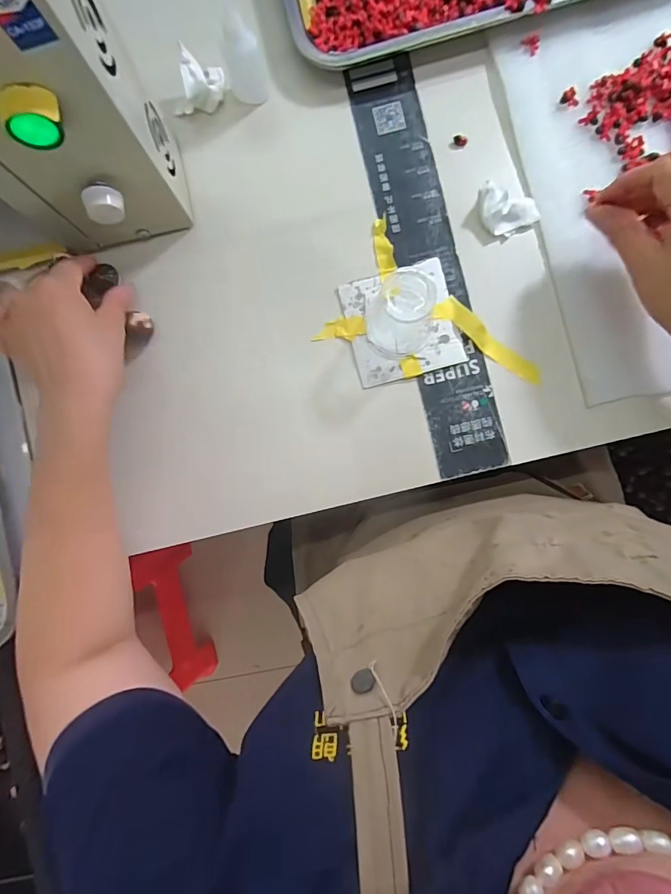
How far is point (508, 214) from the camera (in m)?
0.35
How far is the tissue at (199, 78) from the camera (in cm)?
37.1
